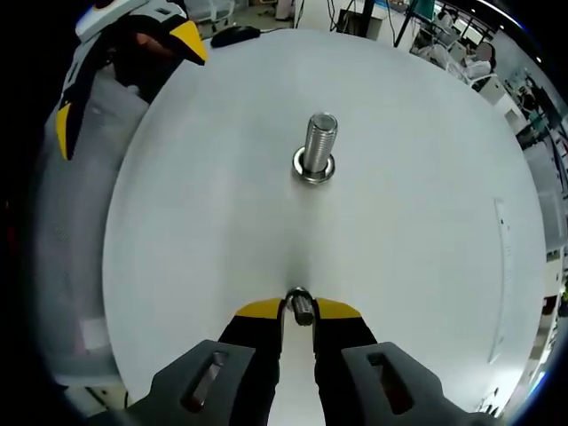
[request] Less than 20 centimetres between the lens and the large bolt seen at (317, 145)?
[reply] yes
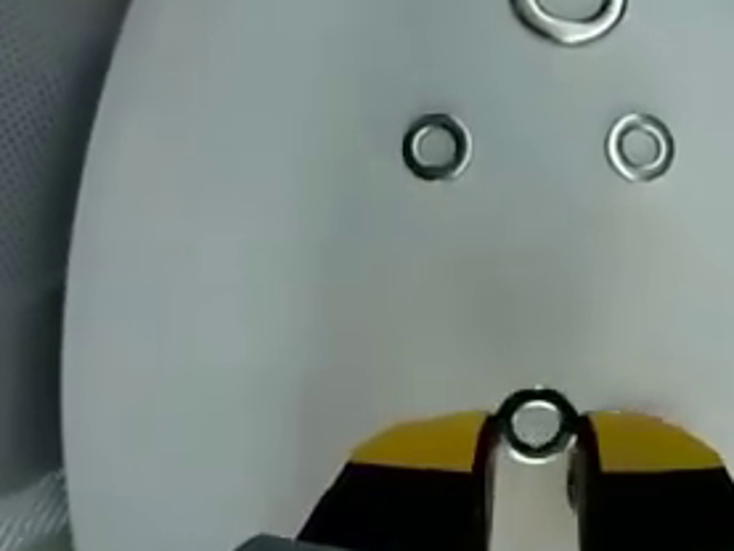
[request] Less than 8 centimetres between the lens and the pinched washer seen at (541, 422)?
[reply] no
